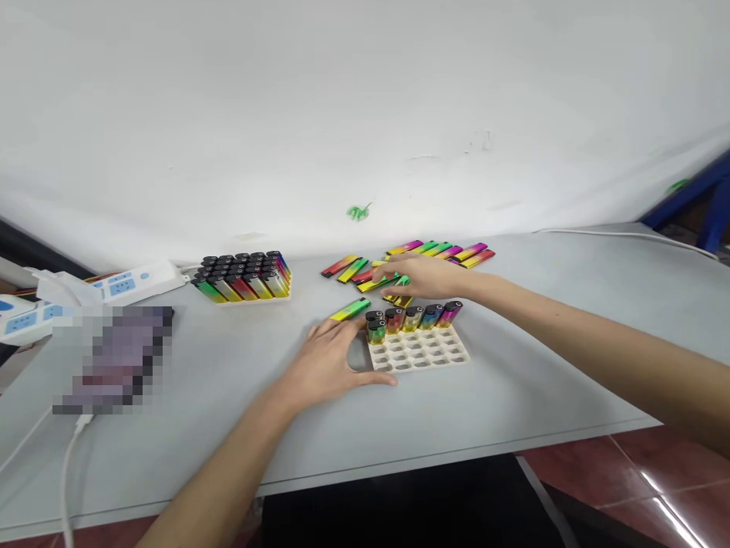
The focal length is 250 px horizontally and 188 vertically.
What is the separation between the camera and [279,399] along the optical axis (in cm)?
23.7

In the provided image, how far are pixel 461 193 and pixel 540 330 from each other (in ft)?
0.979

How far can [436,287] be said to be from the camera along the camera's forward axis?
0.971ft

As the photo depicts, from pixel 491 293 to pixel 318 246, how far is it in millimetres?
299

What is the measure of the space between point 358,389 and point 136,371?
0.317m

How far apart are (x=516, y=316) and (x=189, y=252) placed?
1.709ft

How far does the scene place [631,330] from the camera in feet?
0.703

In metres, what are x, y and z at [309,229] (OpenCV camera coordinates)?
(-0.098, -0.104, 0.427)

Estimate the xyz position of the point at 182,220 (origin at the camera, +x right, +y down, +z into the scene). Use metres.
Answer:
(-0.312, -0.120, 0.410)

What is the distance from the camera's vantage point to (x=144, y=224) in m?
0.415

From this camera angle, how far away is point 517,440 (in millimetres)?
261

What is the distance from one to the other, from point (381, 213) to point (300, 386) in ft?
1.151

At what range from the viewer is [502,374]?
0.954 ft

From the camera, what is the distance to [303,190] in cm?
38.5

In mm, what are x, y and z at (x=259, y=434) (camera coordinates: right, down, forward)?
(-95, 192, 217)

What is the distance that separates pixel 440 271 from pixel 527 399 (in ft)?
0.674

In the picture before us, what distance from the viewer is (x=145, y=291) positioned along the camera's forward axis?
0.387 meters

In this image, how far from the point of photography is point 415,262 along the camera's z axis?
0.317 metres
